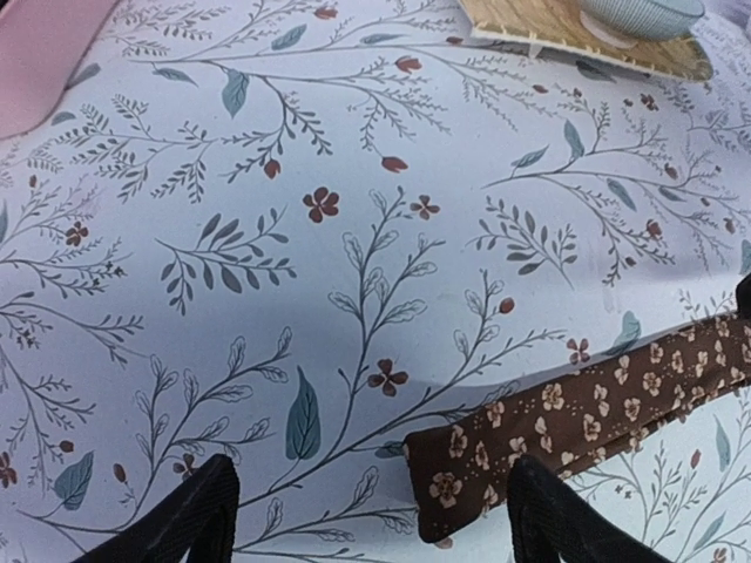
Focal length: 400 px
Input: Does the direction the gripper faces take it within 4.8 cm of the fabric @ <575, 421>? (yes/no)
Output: No.
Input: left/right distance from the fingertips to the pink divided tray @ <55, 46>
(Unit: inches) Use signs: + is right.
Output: -8.7
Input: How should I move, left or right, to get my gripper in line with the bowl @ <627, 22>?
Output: right
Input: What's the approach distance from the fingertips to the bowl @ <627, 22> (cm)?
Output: 17.0
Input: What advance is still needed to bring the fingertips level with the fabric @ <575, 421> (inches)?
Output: 1.5
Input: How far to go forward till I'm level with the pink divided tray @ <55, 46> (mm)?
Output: 173
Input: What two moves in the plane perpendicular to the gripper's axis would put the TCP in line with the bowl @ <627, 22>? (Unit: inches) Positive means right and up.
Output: [6.3, 6.0]
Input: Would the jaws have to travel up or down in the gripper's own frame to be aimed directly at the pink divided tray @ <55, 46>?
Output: up
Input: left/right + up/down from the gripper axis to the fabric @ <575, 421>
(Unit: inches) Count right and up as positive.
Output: [3.2, -1.0]
